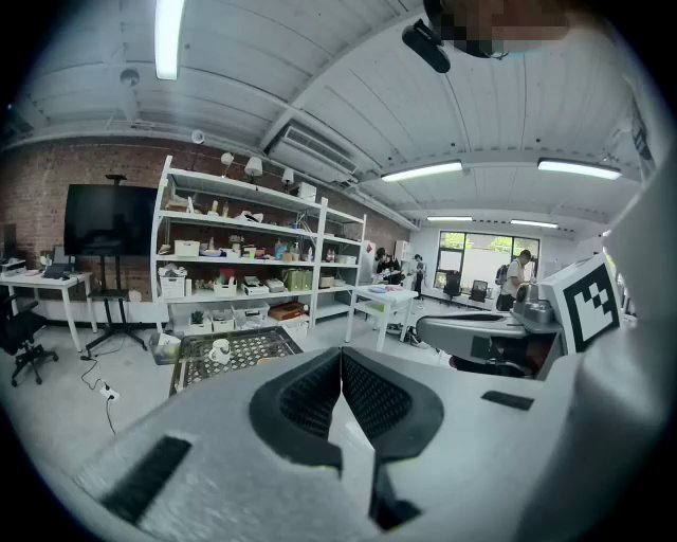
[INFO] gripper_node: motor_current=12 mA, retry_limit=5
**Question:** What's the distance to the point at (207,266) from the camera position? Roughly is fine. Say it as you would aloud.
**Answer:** one hundred eighty-one centimetres

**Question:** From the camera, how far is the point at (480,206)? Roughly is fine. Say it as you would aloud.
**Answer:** two hundred eighty-seven centimetres

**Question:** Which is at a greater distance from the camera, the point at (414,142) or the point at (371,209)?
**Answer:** the point at (371,209)

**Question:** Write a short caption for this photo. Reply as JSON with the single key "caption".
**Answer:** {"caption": "A gripper's view of a bright workshop with a brick wall and full white shelves"}

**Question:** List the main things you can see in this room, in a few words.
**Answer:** Shelves, screen, desks, office chair, people, windows, ceiling lights

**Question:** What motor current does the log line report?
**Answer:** The log line reports a motor current of 12 mA.

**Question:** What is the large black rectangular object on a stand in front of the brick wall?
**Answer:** It is a large flat screen, like a TV, on a floor stand.

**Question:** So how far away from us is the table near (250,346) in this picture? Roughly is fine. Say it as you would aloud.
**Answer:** seventy-five centimetres

